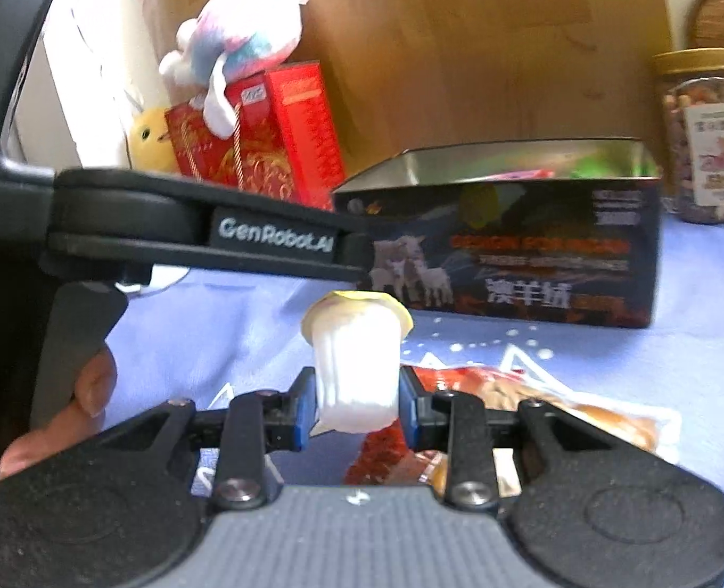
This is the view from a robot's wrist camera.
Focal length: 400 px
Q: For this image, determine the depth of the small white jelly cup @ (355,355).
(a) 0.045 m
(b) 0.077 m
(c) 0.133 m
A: (c)
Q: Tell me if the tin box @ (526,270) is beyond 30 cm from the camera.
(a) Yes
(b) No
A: (b)
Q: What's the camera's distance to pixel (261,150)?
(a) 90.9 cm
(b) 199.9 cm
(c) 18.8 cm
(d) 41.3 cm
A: (d)
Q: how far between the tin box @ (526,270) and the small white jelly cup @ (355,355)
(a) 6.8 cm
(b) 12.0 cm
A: (b)
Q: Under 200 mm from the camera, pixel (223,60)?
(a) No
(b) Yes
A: (a)
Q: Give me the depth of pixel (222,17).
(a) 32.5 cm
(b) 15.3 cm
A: (a)
